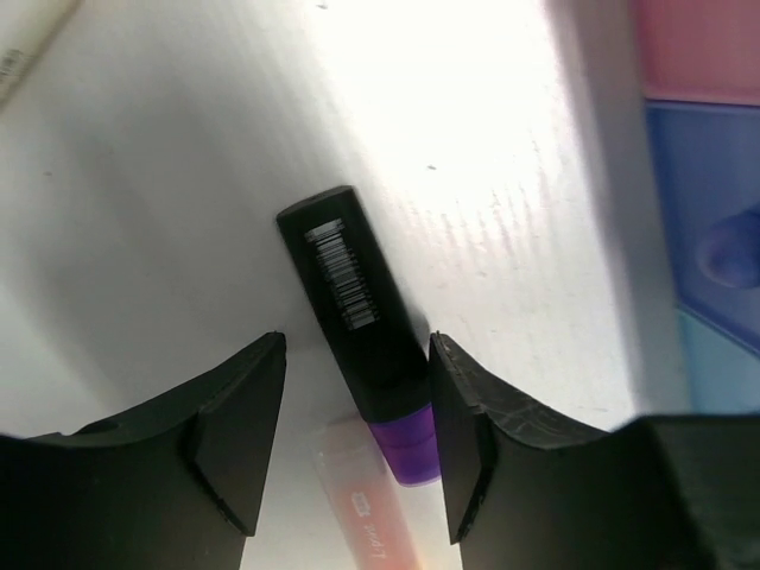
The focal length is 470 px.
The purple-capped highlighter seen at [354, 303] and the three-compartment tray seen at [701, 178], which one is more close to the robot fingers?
the purple-capped highlighter
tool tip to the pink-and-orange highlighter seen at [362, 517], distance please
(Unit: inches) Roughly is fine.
~3 inches
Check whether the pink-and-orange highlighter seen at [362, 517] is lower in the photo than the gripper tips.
yes
